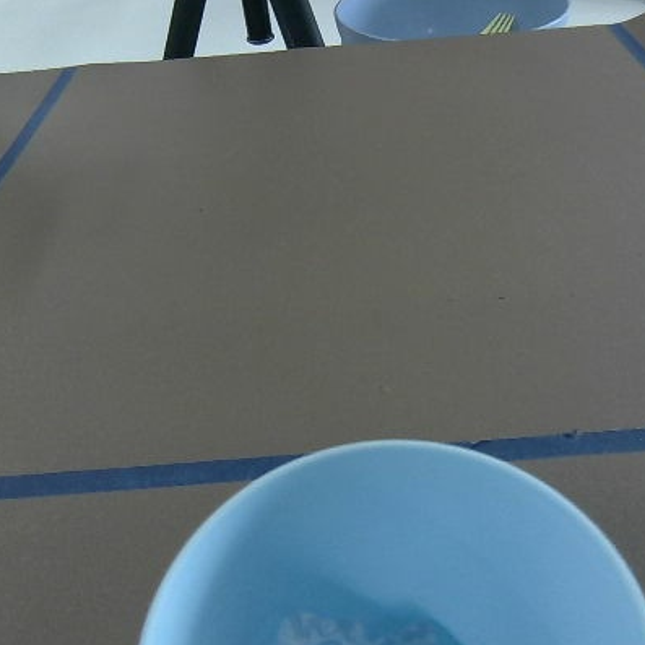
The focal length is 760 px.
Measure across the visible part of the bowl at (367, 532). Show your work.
Real size ≈ 7.8 cm
Opposite edges: (161, 583), (637, 583)
Apparent size = 637 − 161 = 476 px
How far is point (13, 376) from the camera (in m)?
0.292
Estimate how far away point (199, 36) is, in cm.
62.3
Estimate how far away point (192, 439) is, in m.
0.260
